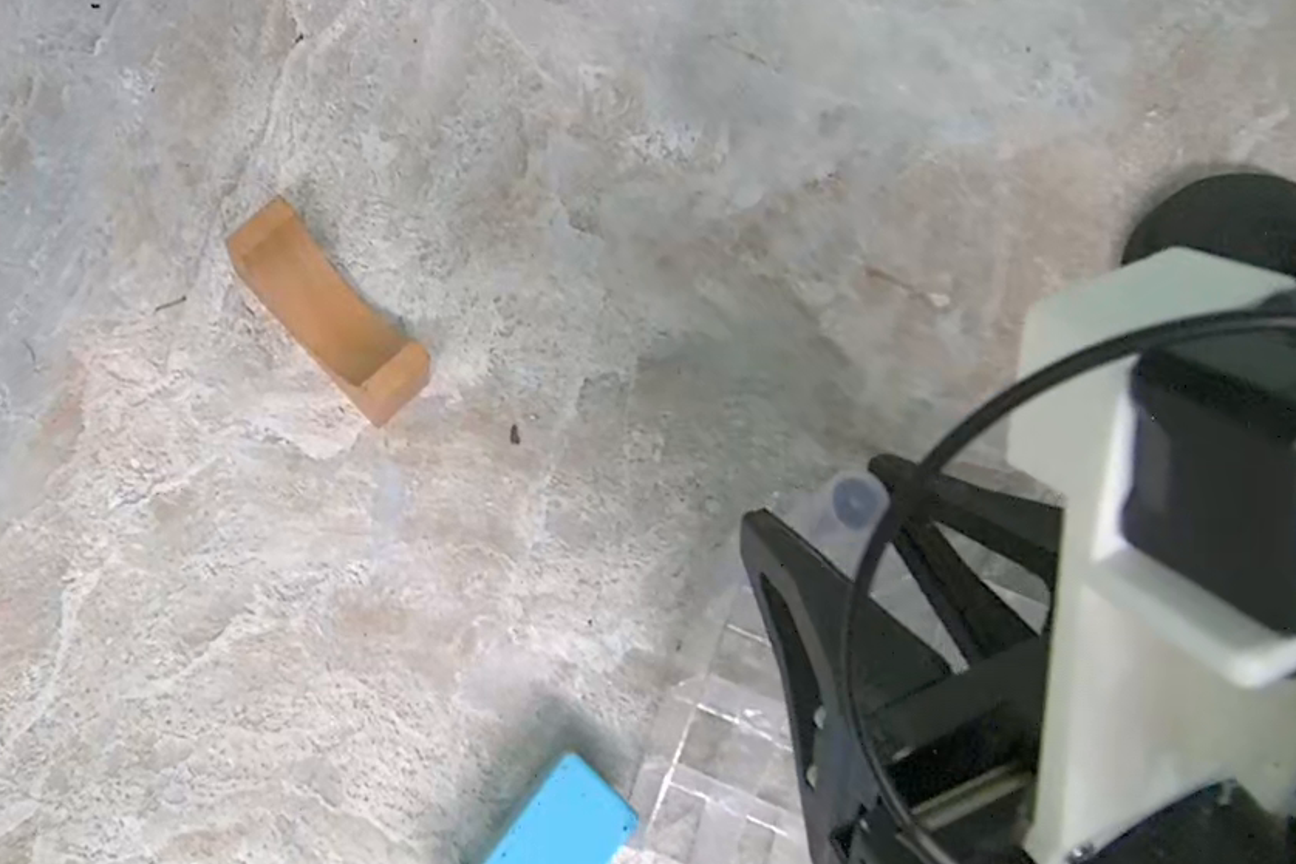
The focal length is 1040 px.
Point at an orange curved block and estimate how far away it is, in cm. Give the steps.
Pixel: (348, 339)
Edge pixels: (247, 222), (411, 399)
Apparent size = √((411 − 247)² + (399 − 222)²) = 241 px
Actual size ≈ 7.9 cm
Distance from the camera = focal length × actual size ÷ apparent size = 1040 × 7.9 ÷ 241 = 34.1 cm
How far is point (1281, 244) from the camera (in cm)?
40.0
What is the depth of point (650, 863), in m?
0.33
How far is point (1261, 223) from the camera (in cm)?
40.4
